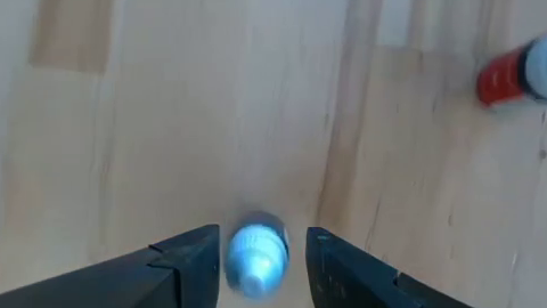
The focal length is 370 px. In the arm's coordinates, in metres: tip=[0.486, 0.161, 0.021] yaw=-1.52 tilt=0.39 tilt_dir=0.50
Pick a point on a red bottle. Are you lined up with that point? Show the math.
Red bottle: at (530, 74)
Spot straight below the gripper: (273, 230)
Offset right in the picture: about 0.066 m
Offset up in the picture: about 0.045 m
Picture right, in the arm's axes = (cos(yaw), sin(yaw)) = (cos(-1.52), sin(-1.52)) = (0.051, -0.999)
Picture up, in the arm's axes = (-sin(yaw), cos(yaw)) = (0.999, 0.051)
Move = offset right * picture right + offset up * picture up = 0.066 * (0.051, -0.999) + 0.045 * (0.999, 0.051) = (0.048, -0.064) m
Target = tip + move = (0.486, 0.161) + (0.048, -0.064) = (0.534, 0.097) m
Distance to move = sqrt(0.048^2 + (-0.064)^2) = 0.080 m
Lined up (within 0.02 m)? 0.080 >= 0.02, so no
